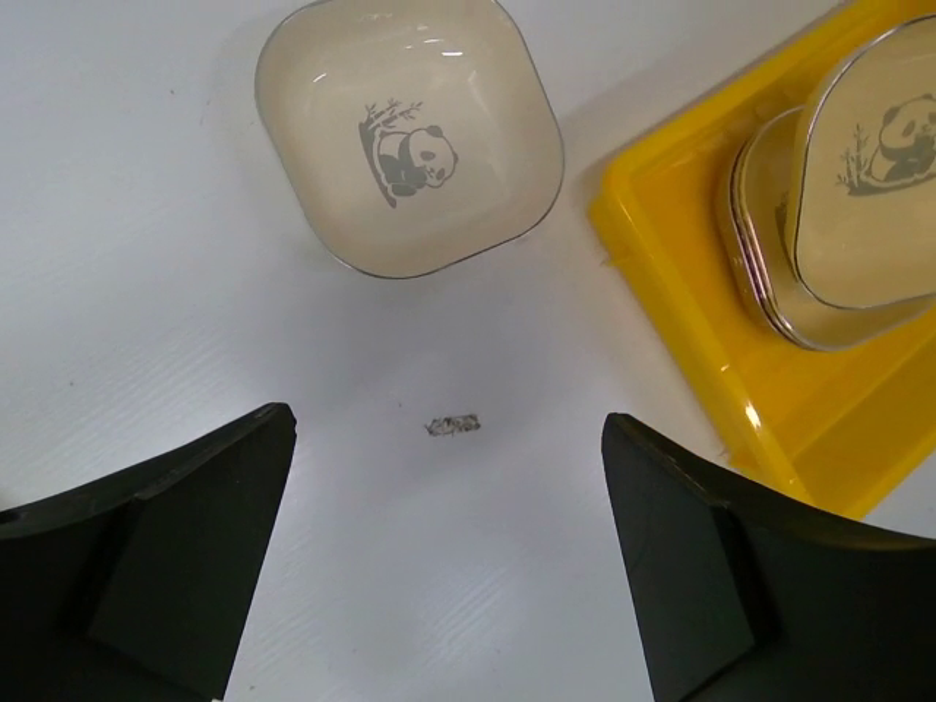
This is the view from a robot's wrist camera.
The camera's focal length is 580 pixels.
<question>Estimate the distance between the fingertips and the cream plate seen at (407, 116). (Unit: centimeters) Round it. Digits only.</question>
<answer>23</answer>
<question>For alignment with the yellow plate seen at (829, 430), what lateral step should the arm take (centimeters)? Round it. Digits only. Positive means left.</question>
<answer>-25</answer>
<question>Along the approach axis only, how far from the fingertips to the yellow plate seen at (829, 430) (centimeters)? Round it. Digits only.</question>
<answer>13</answer>
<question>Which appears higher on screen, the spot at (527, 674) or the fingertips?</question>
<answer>the fingertips</answer>
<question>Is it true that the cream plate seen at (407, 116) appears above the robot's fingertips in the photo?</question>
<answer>yes</answer>
